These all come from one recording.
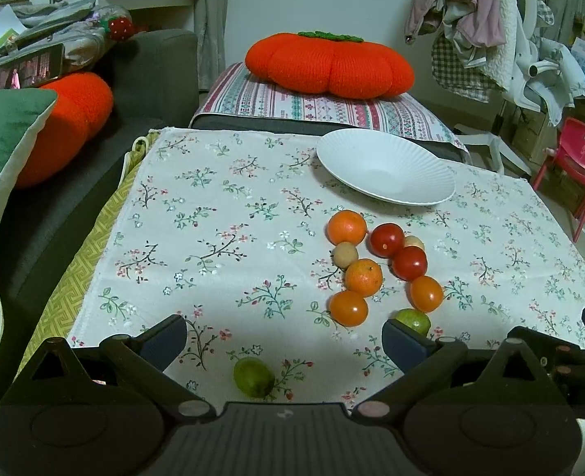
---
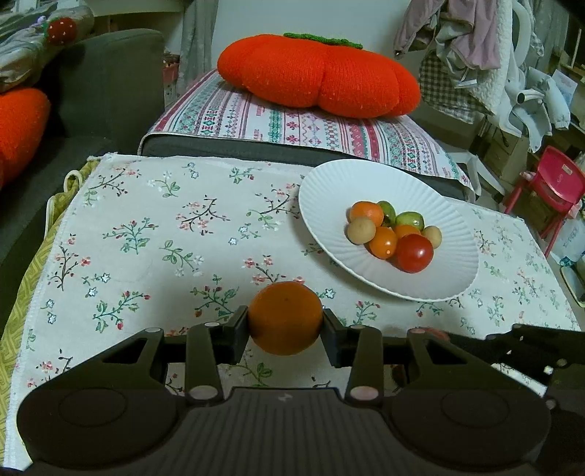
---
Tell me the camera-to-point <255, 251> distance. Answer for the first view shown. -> 0.321 m
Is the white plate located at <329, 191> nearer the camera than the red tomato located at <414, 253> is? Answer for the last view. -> No
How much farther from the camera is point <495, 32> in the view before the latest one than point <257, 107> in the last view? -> 0.350 m
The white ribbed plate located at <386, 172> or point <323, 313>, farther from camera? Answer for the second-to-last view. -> The white ribbed plate located at <386, 172>
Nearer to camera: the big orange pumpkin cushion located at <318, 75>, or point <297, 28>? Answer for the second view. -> The big orange pumpkin cushion located at <318, 75>
